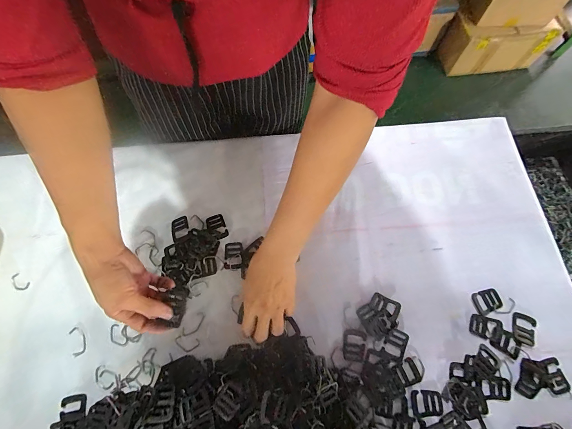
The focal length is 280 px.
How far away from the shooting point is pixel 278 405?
1.185ft

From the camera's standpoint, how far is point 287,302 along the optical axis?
14.89 inches

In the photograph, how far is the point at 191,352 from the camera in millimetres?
417

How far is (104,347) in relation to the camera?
0.424 meters

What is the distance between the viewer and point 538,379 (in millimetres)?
399

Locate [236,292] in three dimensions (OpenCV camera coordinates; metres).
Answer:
(-0.079, 0.123, 0.446)

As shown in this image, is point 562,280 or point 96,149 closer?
point 96,149

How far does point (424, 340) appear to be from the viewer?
0.419 meters

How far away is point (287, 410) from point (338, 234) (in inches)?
10.39

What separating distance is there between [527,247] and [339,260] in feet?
1.010

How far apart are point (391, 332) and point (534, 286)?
0.772ft

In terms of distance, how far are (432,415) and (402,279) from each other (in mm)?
185

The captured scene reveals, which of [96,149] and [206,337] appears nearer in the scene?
[96,149]

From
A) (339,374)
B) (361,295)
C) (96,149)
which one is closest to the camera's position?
(96,149)

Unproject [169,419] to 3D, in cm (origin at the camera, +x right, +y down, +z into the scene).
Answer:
(-15.3, 26.9, 36.9)

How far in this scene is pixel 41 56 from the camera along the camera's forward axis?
246 millimetres

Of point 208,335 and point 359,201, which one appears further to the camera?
point 359,201

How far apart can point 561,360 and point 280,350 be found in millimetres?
402

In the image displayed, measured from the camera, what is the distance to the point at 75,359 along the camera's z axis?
418 millimetres

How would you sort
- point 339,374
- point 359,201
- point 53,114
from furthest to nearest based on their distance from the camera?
1. point 359,201
2. point 339,374
3. point 53,114

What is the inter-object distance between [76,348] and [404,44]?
22.23 inches

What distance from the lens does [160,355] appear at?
420mm

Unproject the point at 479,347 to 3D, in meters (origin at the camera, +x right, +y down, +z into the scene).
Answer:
(0.284, 0.195, 0.412)
